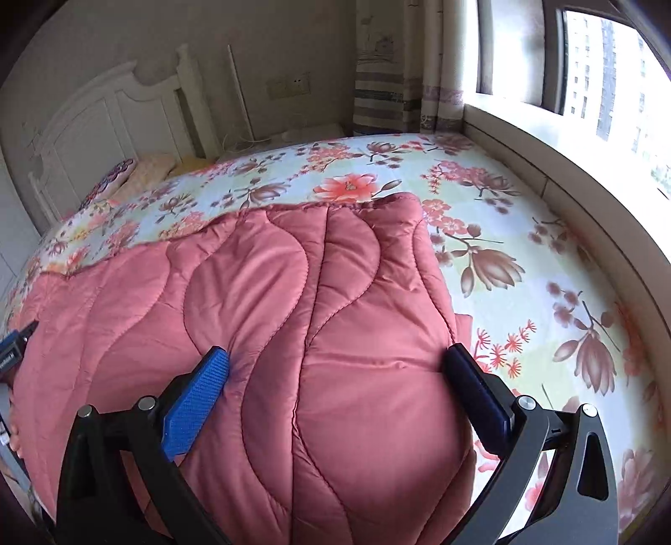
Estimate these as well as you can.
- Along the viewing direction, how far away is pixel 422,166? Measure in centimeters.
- Somewhere near 32.0 cm.
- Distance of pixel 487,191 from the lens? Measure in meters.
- Somewhere near 0.267 m.
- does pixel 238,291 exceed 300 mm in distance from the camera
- No
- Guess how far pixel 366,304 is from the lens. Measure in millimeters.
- Its depth is about 119 mm.
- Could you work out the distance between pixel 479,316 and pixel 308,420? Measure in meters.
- roughly 0.139 m
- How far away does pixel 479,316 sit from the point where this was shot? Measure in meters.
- I'd estimate 0.164 m.
